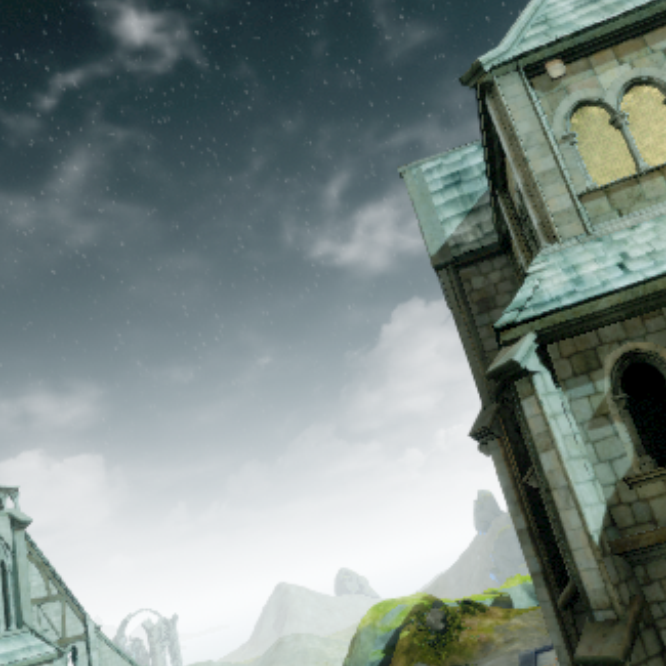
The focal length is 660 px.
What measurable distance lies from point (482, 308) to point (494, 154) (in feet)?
21.9

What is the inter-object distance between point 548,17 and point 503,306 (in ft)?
29.0

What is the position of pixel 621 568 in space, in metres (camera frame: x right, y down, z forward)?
(4.14, 3.36, 9.15)

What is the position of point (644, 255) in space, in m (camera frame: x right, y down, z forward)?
(5.11, -1.27, 10.55)

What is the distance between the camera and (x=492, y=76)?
42.8 ft

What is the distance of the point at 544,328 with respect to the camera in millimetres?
10242

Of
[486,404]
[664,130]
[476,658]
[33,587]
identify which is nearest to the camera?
[486,404]

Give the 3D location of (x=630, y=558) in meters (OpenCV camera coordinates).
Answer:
(4.30, 3.24, 9.24)

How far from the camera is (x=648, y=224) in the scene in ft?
36.5

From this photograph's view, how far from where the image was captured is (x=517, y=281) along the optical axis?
20.6 m

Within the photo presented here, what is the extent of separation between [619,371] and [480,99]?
6586 mm

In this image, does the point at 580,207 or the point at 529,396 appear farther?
the point at 580,207

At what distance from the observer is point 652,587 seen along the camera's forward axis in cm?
913

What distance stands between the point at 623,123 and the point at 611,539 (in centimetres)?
762

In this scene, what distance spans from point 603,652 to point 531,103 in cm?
962

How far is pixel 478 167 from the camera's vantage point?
78.5ft

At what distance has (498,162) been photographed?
51.5 feet

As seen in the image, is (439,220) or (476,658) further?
(476,658)

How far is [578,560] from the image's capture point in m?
9.41

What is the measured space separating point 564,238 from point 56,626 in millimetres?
35993

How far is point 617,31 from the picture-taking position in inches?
496

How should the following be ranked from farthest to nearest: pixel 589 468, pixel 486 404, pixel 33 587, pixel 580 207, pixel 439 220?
1. pixel 33 587
2. pixel 439 220
3. pixel 486 404
4. pixel 580 207
5. pixel 589 468

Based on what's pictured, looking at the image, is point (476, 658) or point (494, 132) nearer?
point (494, 132)
